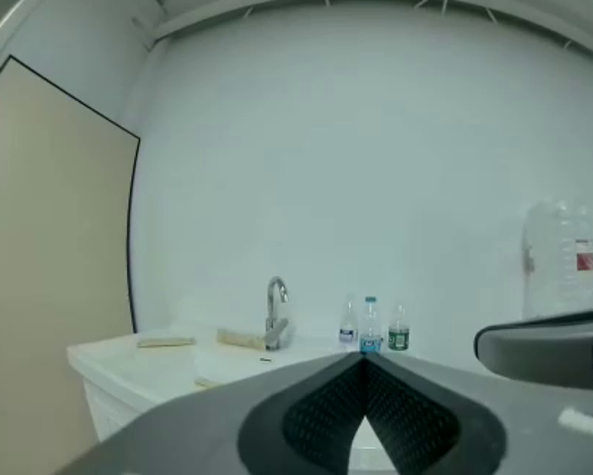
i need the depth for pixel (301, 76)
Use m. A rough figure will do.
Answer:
1.02
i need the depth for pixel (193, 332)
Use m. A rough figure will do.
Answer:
0.91
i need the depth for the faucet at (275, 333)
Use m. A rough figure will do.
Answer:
0.75
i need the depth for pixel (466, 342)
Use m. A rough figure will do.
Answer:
0.62
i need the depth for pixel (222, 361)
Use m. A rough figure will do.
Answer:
0.74
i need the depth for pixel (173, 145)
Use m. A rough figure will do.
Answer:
1.20
